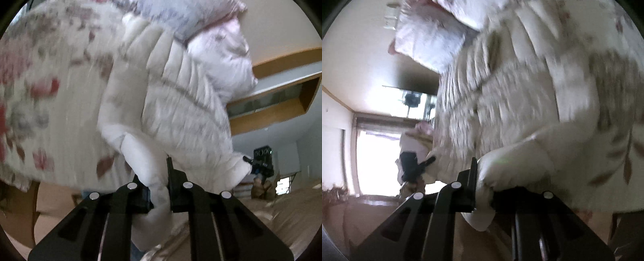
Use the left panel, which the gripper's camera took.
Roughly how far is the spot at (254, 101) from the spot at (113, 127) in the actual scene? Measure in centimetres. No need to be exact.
192 cm.
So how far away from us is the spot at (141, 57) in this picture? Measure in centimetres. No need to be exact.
20 cm.
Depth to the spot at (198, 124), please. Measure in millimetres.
303 mm.
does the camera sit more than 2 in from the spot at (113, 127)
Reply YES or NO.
YES.
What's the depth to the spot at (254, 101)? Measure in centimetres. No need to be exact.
139 cm.
